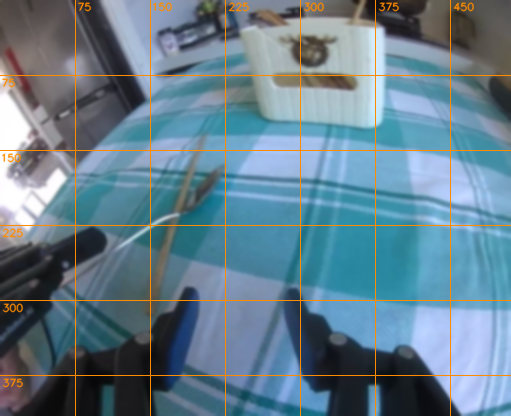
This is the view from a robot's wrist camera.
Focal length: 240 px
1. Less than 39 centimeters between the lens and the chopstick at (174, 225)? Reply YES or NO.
YES
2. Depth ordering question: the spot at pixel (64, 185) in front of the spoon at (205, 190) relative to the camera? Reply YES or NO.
NO
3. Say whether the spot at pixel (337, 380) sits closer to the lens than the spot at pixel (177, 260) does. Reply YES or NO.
YES
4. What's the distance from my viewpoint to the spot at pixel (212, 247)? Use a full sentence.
From where the picture was taken, the spot at pixel (212, 247) is about 18.4 centimeters away.
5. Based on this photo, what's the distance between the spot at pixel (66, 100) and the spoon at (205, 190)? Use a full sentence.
A string stretched from the spot at pixel (66, 100) to the spoon at (205, 190) would measure 125.6 centimeters.
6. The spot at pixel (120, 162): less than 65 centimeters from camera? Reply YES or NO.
YES
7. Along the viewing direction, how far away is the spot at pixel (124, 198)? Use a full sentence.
The scene depth at the spot at pixel (124, 198) is 25.5 centimeters.
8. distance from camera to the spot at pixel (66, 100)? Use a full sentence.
The distance from the camera to the spot at pixel (66, 100) is 85.0 centimeters.
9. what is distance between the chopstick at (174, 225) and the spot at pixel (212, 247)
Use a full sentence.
The distance of the chopstick at (174, 225) from the spot at pixel (212, 247) is about 4.9 centimeters.
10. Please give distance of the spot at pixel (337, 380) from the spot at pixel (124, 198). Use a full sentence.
Between the spot at pixel (337, 380) and the spot at pixel (124, 198), the distance is 28.0 centimeters.
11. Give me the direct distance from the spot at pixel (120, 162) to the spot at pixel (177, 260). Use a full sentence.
The 3D distance between the spot at pixel (120, 162) and the spot at pixel (177, 260) comes to 23.2 centimeters.
